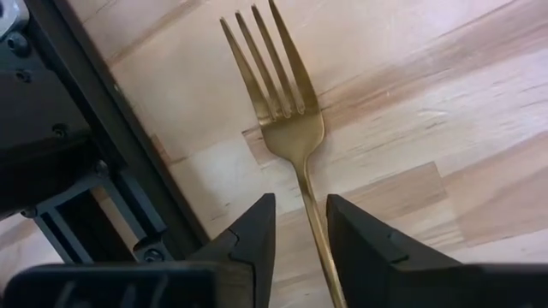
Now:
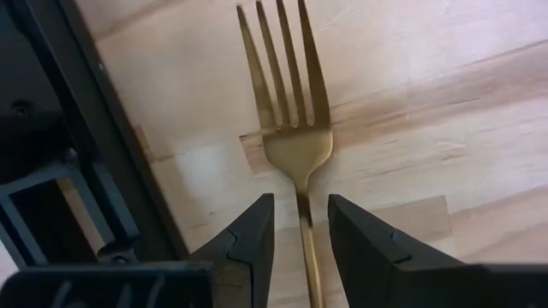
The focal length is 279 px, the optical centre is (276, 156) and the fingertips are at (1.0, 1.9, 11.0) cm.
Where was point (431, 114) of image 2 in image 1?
[410, 88]
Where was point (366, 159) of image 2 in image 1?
[357, 137]
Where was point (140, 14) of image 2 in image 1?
[143, 38]
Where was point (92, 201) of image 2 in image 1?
[123, 205]
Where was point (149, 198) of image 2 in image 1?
[171, 197]
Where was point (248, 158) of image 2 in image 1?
[252, 151]
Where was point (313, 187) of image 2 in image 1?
[311, 169]
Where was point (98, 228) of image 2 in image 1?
[132, 227]
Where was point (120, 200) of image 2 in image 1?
[147, 201]
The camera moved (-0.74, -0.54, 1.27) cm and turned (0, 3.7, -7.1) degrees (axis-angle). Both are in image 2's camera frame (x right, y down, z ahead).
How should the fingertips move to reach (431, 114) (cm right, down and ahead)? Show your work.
Match in image 1: (410, 88)
Lens distortion: small
Corrected for the turn = (410, 88) rotated by (0, -3.7, 7.1) degrees = (396, 105)
Disparity in x = 396 − 431 = -35 px
Pixels from centre = 396 − 276 = 120 px
Depth = (focal length × move right − pixels from centre × move ahead) ÷ disparity = (279 × (-0.74) − 120 × 1.27) ÷ (-35) = (-206.46 − 152.4) ÷ (-35) = -358.86 ÷ (-35) = 10.3 cm
Right of the camera = (x − centre x) × depth ÷ focal length = (431 − 276) × 10.3 ÷ 279 = 5.7 cm
Down from the camera = (y − centre y) × depth ÷ focal length = (114 − 156) × 10.3 ÷ 279 = -1.6 cm
From the fingertips = (right, down, depth) − fingertips = (5.7, -1.6, 10.3) − (1.0, 1.9, 11.0) = (4.7, -3.5, -0.7) cm
Would closing now pinch that exact spot? no
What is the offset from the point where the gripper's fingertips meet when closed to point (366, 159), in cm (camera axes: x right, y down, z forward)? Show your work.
Match in image 1: (357, 137)
Lens distortion: small
Corrected for the turn = (357, 137) rotated by (0, -3.7, 7.1) degrees = (340, 146)
Disparity in x = 340 − 366 = -26 px
Pixels from centre = 340 − 276 = 64 px
Depth = (focal length × move right − pixels from centre × move ahead) ÷ disparity = (279 × (-0.74) − 64 × 1.27) ÷ (-26) = (-206.46 − 81.28) ÷ (-26) = -287.74 ÷ (-26) = 11.1 cm
Right of the camera = (x − centre x) × depth ÷ focal length = (366 − 276) × 11.1 ÷ 279 = 3.6 cm
Down from the camera = (y − centre y) × depth ÷ focal length = (159 − 156) × 11.1 ÷ 279 = 0.1 cm
From the fingertips = (right, down, depth) − fingertips = (3.6, 0.1, 11.1) − (1.0, 1.9, 11.0) = (2.6, -1.8, 0.1) cm
Would closing now pinch that exact spot? maybe
